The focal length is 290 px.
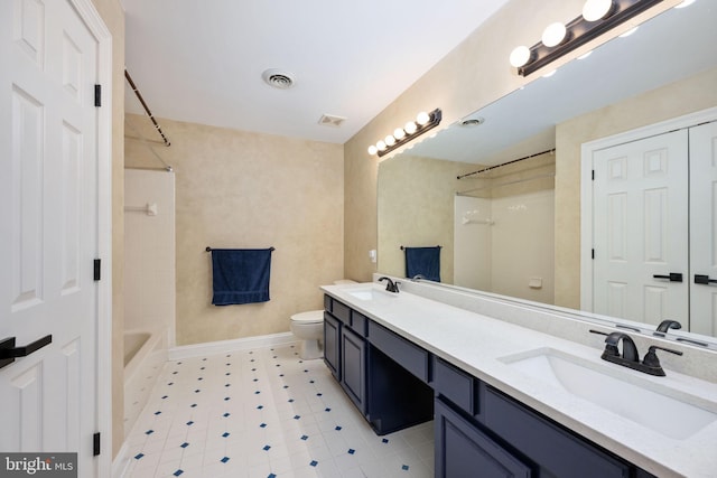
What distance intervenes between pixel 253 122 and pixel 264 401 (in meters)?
2.54

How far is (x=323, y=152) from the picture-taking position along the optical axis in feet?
11.5

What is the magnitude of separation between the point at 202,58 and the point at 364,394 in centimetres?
243

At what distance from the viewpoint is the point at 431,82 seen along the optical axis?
6.82 feet

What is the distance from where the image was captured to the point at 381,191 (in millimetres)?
2730

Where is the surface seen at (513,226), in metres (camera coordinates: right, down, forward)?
(0.82, -0.07, 1.52)

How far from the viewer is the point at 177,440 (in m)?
1.74

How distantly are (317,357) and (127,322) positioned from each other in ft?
6.07

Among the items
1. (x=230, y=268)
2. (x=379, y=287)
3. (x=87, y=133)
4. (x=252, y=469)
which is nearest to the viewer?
(x=87, y=133)

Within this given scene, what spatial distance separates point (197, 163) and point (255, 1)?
190 cm

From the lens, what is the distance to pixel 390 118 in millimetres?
2590

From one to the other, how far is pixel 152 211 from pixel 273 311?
5.20 feet

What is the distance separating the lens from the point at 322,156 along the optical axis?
3.48m

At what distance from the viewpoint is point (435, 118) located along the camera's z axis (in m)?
2.03

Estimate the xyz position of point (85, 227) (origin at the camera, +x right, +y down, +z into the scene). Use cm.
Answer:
(-113, -5, 120)

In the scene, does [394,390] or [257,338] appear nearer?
[394,390]

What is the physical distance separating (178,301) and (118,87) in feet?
6.91

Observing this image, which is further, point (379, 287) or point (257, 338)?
point (257, 338)

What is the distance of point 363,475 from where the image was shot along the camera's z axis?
1.47 meters

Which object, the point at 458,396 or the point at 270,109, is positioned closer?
the point at 458,396

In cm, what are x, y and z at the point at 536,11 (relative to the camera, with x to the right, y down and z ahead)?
(84, -108, 137)

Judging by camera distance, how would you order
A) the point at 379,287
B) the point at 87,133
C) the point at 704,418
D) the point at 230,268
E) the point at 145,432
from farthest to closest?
the point at 230,268 → the point at 379,287 → the point at 145,432 → the point at 87,133 → the point at 704,418

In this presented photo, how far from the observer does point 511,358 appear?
1.06 meters
